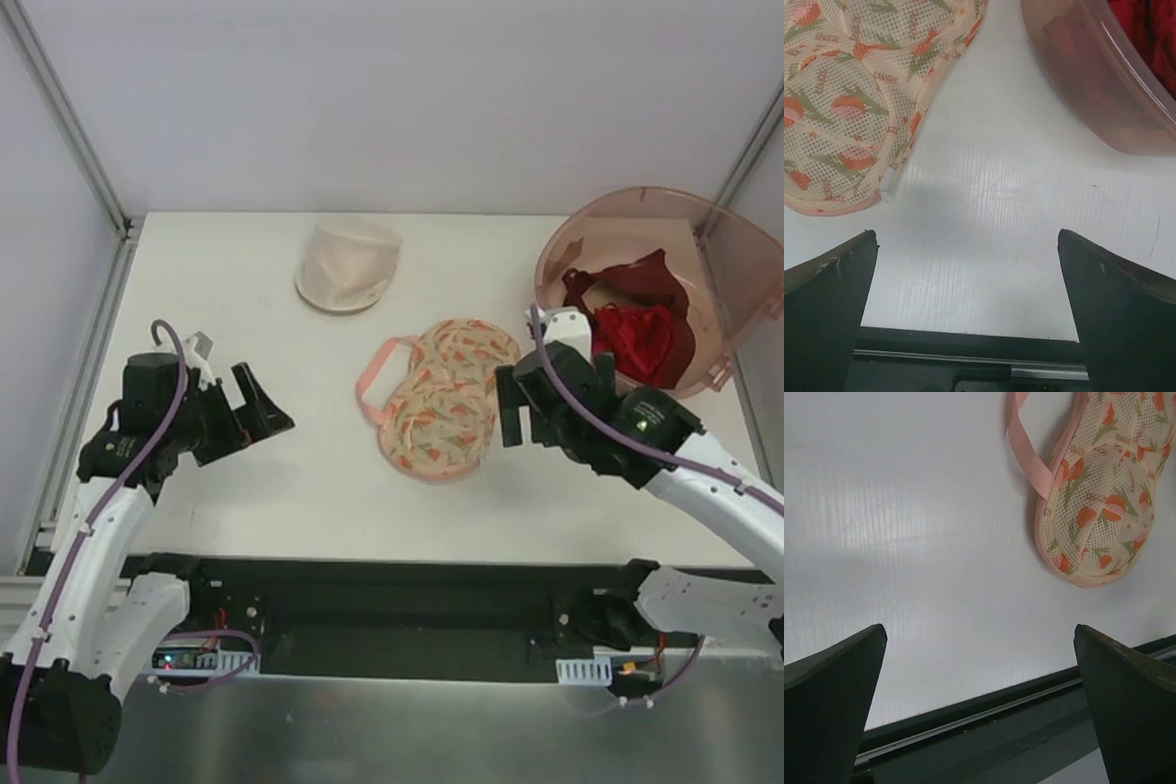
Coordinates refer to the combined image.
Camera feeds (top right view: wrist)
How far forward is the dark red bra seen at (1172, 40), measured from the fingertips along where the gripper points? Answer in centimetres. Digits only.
21.7
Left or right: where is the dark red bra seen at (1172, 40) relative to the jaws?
right
